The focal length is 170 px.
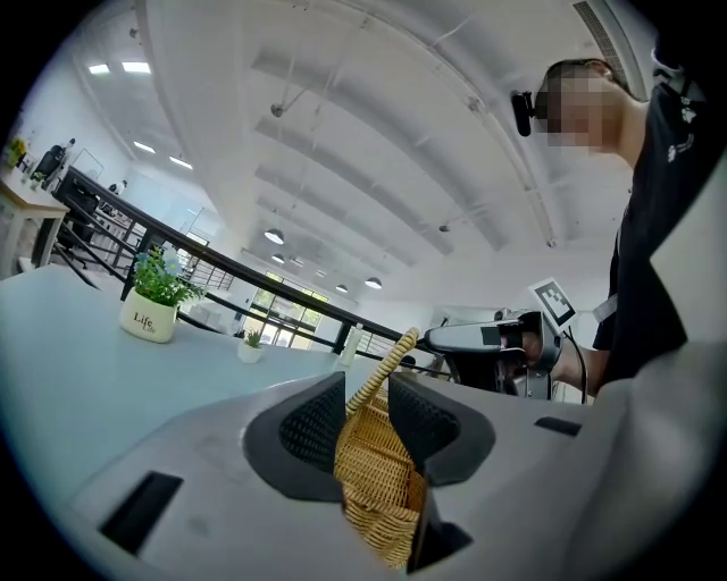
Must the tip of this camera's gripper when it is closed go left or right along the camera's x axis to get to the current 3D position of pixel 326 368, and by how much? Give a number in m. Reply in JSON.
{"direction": "left", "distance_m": 0.163}

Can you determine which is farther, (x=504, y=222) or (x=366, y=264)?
(x=366, y=264)

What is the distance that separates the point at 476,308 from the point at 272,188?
6.010m

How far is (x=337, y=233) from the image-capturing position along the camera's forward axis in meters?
5.312

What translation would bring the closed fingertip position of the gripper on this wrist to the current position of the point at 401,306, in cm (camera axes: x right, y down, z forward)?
(116.4, 54.6, 554.4)

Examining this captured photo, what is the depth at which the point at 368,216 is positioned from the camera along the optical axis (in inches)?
170.28

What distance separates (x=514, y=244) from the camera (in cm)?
305.2

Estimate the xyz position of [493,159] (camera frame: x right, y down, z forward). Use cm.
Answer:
(183.1, -187.7, 178.1)

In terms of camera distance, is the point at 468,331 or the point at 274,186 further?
the point at 274,186

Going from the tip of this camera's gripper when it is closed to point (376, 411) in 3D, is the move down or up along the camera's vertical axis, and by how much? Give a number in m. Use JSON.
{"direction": "down", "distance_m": 0.143}

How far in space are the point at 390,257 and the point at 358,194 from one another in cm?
247.6

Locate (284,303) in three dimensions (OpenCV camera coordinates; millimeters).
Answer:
(-3747, 663, 7408)

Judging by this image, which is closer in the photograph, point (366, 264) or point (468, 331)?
point (468, 331)

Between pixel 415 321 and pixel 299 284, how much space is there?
517.4cm

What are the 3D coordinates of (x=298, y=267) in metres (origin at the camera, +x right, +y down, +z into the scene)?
(-2.834, -0.911, 6.821)

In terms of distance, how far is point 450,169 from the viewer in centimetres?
231.0

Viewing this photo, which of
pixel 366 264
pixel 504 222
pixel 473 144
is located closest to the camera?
pixel 473 144

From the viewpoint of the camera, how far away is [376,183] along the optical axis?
3299 millimetres

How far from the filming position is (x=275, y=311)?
7216mm

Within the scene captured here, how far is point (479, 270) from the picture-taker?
11.860 feet

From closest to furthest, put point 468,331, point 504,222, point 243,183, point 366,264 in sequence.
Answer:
point 468,331, point 504,222, point 243,183, point 366,264

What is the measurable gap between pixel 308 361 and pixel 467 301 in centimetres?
392.9

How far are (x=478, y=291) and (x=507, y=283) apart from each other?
2.126ft

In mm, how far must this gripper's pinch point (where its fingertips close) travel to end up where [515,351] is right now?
164

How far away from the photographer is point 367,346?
6192 mm

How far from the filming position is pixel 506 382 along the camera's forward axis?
160 millimetres

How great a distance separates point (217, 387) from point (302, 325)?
7.979m
